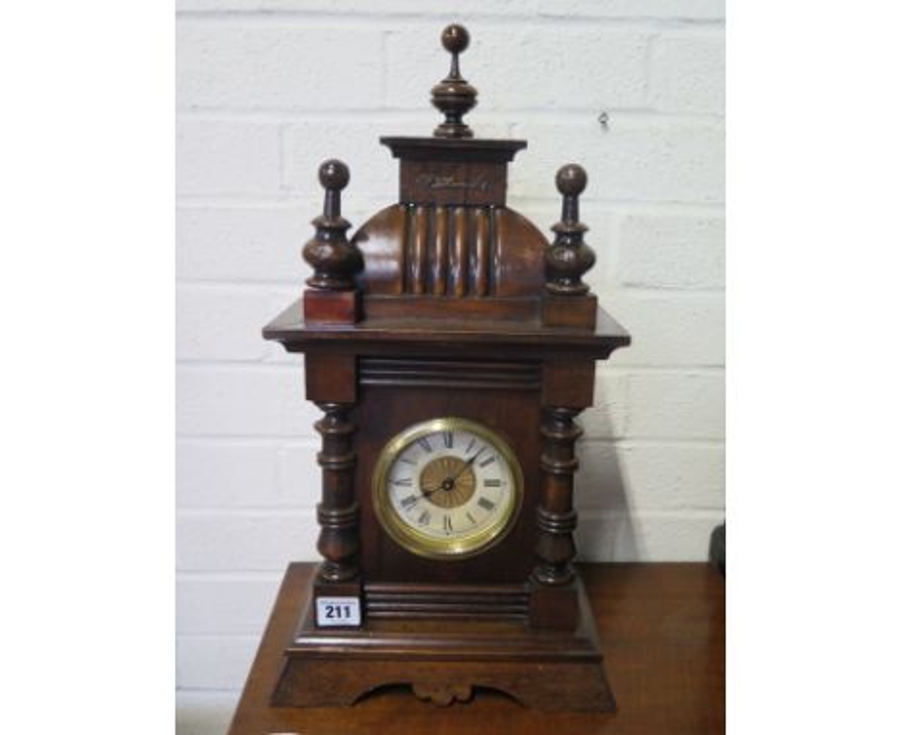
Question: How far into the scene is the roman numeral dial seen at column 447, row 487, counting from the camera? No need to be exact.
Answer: 1009mm

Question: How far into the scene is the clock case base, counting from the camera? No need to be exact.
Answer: 1013mm

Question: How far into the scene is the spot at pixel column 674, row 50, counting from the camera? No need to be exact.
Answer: 1222mm

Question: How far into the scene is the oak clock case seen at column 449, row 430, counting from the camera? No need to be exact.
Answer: 997mm

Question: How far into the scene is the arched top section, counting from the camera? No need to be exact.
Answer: 986mm

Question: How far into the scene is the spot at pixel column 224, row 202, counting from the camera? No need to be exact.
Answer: 1252mm

